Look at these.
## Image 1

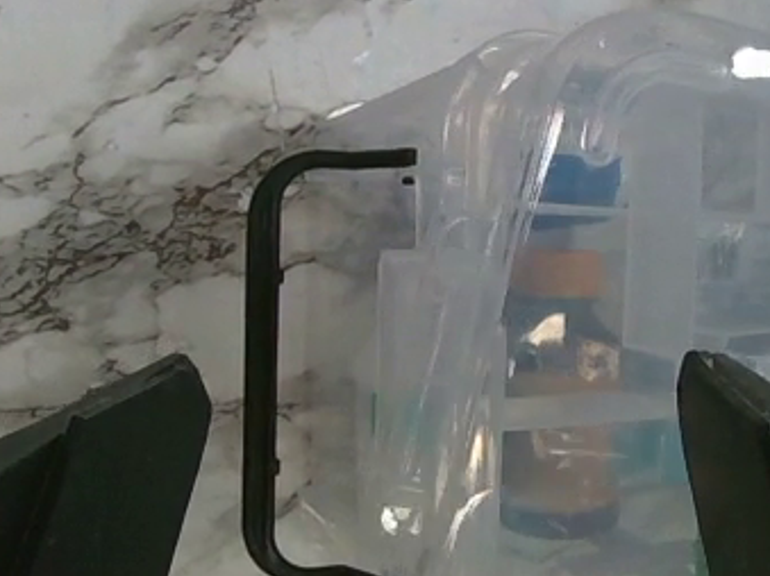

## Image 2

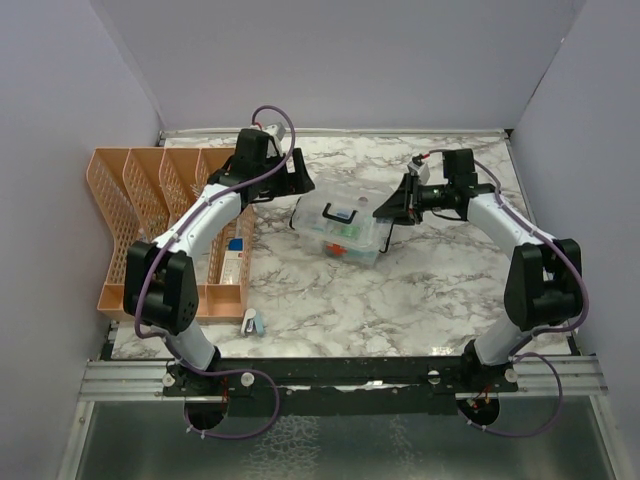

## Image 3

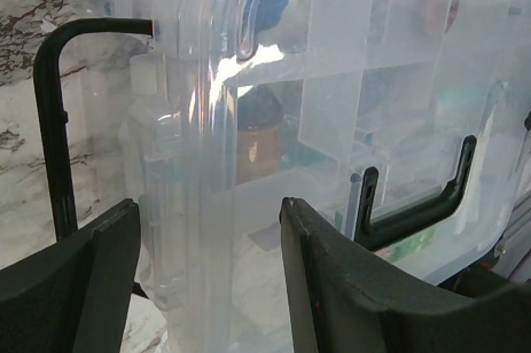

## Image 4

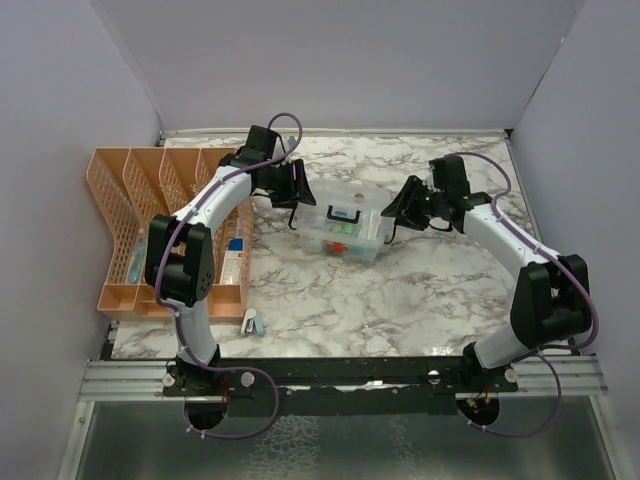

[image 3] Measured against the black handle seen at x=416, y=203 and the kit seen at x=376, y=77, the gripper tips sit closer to the kit.
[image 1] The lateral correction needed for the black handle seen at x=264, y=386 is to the left.
